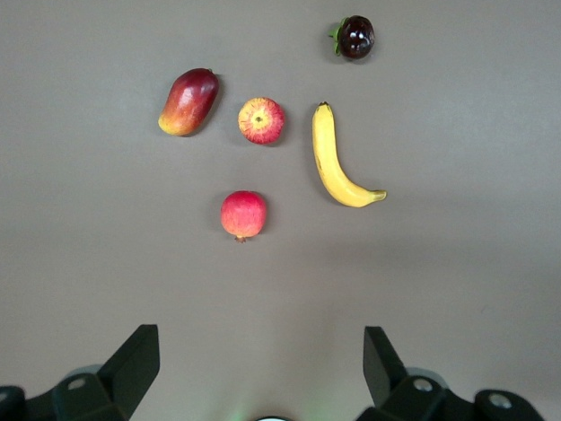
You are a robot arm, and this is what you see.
Q: When you look at this picture and think about how far things are from the camera, which would you say is nearer, the surface at [131, 346] or the yellow banana at [333, 163]?
A: The surface at [131, 346].
Q: dist the surface at [359, 169] to the yellow banana at [333, 163]?
A: About 6.6 centimeters.
Q: How far from the camera would you say the surface at [225, 52] is?
A: About 57.9 centimeters.
Q: How far back from the lens is the surface at [293, 204]?
A: About 62.3 centimeters.
Q: For this image, determine the depth of the surface at [244, 409].
A: About 70.3 centimeters.
Q: At what distance from the camera does the surface at [359, 169] appear?
A: About 60.9 centimeters.
